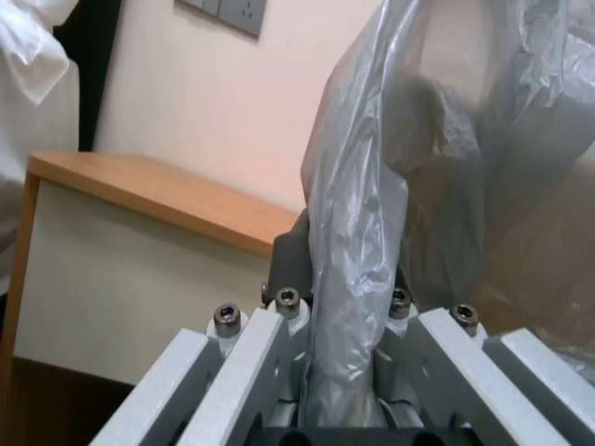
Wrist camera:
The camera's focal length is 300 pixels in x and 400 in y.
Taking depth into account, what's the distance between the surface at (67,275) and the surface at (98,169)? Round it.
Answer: Around 9 centimetres, point to point.
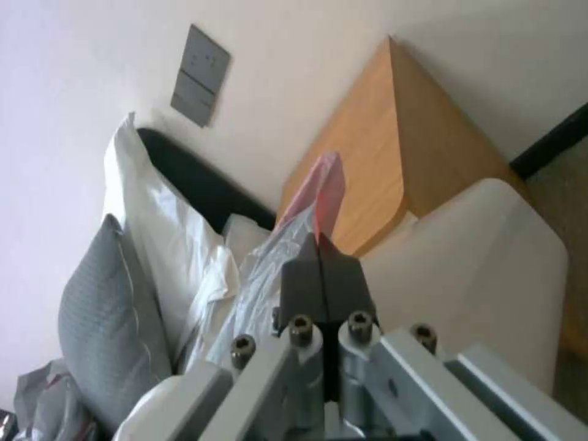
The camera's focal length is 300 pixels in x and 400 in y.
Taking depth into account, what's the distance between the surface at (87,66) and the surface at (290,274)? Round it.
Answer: Around 81 centimetres, point to point.
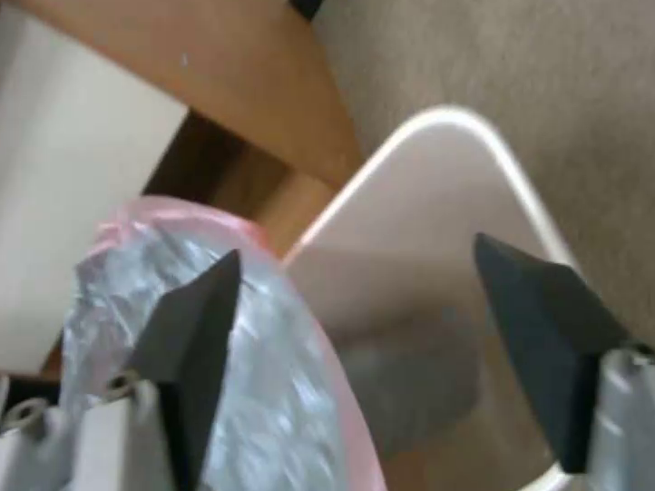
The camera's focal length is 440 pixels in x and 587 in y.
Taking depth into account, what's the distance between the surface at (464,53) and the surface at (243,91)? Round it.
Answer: Around 29 centimetres, point to point.
